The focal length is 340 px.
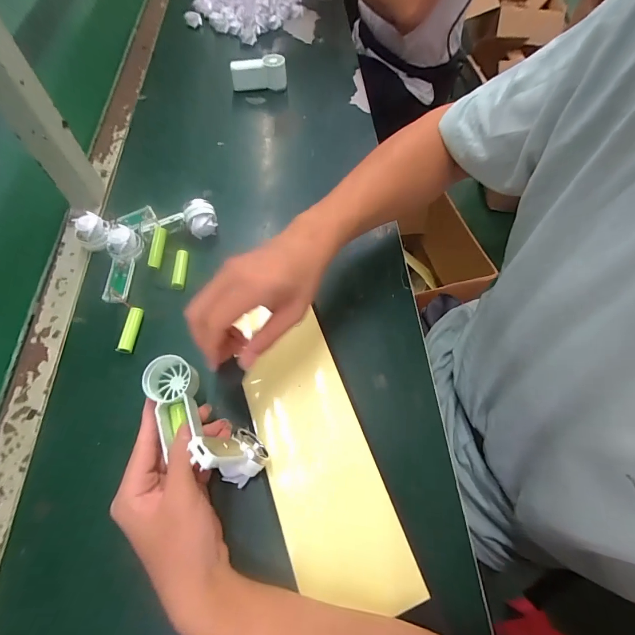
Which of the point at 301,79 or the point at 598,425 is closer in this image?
the point at 598,425

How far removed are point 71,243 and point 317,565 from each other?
1.496 feet

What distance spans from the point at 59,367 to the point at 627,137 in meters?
0.509

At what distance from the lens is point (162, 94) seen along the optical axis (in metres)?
0.590

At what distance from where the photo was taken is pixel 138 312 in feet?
1.242

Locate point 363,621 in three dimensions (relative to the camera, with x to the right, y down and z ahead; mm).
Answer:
(34, 224, 254)

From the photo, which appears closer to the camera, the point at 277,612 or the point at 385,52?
the point at 277,612

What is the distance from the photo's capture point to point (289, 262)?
0.932 feet

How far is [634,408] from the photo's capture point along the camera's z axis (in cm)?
21.4

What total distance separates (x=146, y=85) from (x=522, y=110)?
23.54 inches

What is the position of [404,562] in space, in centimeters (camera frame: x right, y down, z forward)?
(7.6, 21.4, 30.0)

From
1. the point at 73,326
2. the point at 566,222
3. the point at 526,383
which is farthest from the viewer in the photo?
the point at 73,326

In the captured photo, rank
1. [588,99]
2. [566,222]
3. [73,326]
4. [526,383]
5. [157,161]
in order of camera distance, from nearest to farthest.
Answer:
[588,99]
[566,222]
[526,383]
[73,326]
[157,161]

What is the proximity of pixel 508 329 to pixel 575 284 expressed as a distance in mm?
87

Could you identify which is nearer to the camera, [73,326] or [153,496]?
[153,496]

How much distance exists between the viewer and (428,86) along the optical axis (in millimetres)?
843

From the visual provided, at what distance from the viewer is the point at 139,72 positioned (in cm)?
61.2

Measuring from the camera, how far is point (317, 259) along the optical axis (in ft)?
0.980

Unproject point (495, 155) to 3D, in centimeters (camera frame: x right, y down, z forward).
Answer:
(15.8, -14.4, 30.6)

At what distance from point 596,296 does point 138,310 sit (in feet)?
1.357

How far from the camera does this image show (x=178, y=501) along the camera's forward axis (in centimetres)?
24.8

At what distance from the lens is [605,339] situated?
0.754 ft

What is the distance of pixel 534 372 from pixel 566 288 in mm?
83
